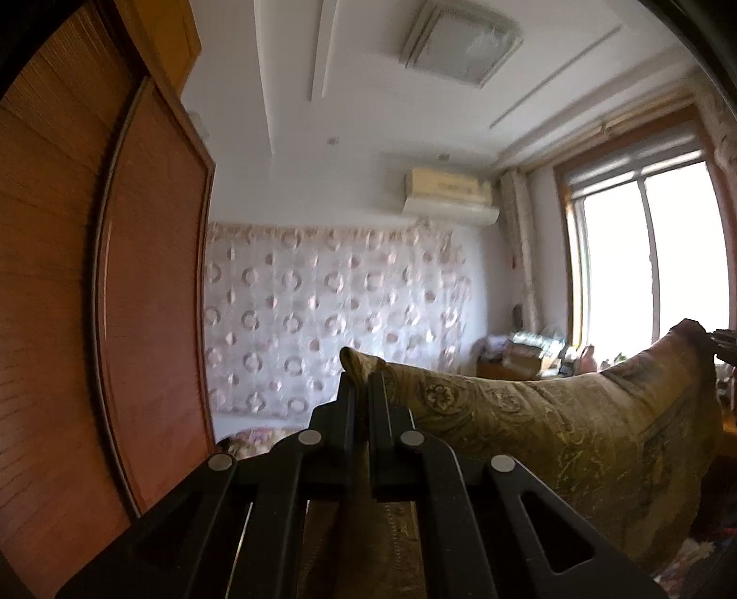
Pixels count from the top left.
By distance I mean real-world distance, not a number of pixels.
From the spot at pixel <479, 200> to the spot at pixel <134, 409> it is 262.0 cm.
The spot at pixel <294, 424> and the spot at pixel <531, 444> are 219.1 cm apart.
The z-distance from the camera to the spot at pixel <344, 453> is 7.0 cm.
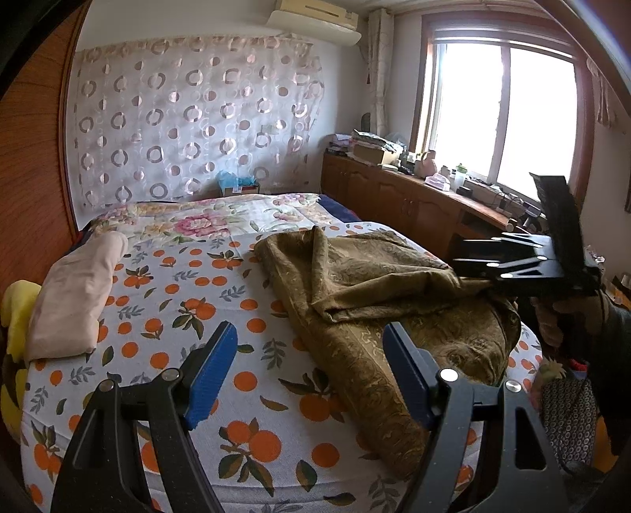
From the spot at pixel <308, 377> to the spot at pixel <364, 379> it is 5.4 cm.
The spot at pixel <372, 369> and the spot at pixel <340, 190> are 210.5 cm apart.
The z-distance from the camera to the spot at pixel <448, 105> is 143.4 cm.
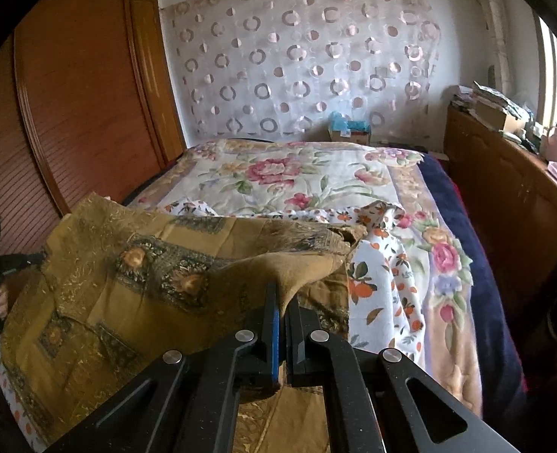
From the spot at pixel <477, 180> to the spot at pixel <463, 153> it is 27.6 cm.
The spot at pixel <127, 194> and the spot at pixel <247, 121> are 131.4 cm apart.
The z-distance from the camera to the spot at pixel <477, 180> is 109.5 cm.
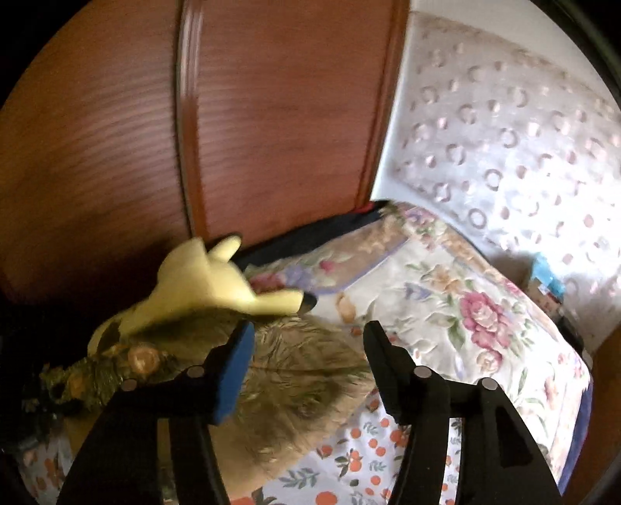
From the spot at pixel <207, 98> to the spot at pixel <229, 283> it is 42.9 cm.
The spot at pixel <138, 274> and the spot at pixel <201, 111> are 48.9 cm apart.
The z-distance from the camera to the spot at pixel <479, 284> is 79.9 cm.
